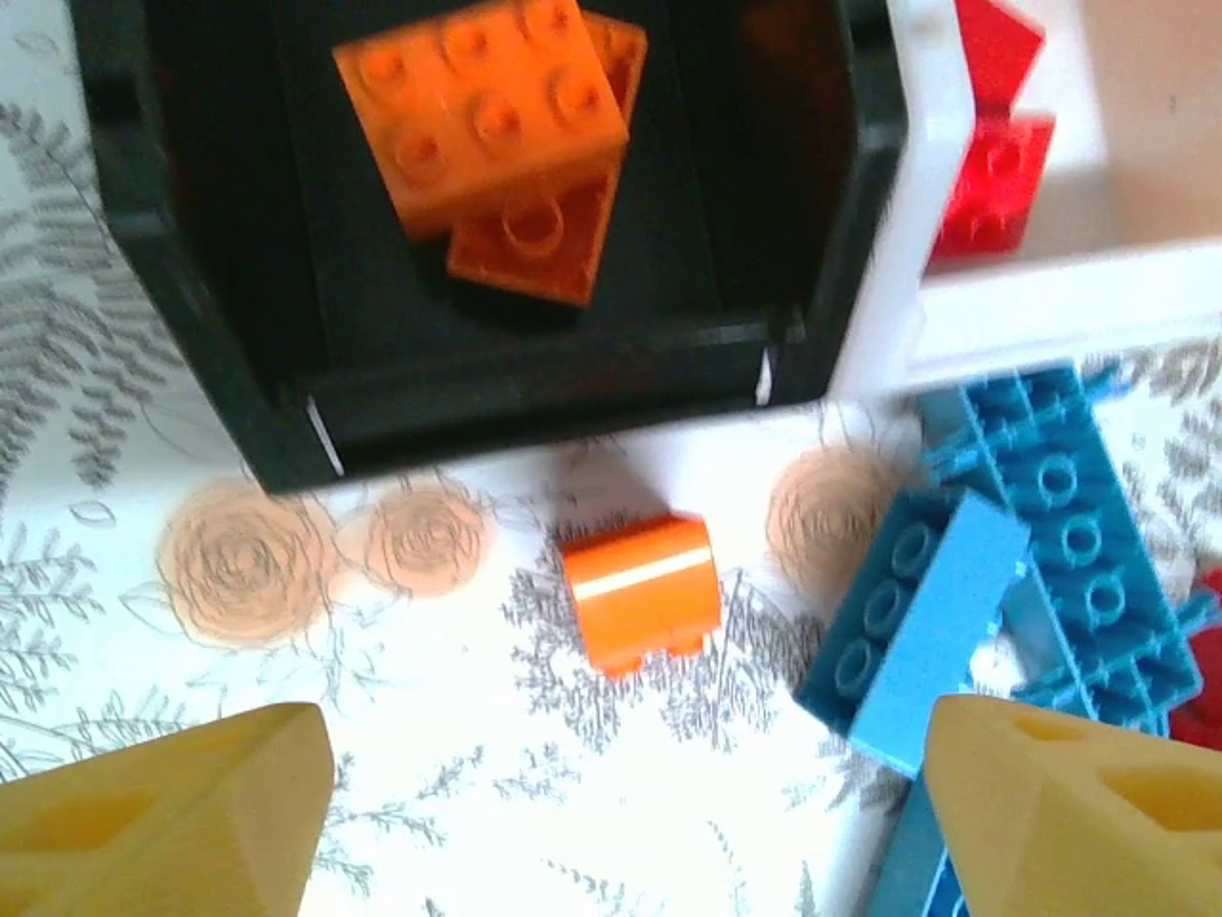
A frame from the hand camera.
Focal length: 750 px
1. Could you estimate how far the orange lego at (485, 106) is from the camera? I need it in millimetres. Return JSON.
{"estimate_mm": 141}
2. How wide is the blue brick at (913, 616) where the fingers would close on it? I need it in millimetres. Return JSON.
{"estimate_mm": 35}
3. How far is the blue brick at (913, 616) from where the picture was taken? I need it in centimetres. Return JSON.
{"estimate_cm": 16.6}
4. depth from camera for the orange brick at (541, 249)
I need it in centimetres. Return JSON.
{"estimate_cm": 16.2}
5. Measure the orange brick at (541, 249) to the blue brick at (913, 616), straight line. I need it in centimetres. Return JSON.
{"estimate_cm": 11.6}
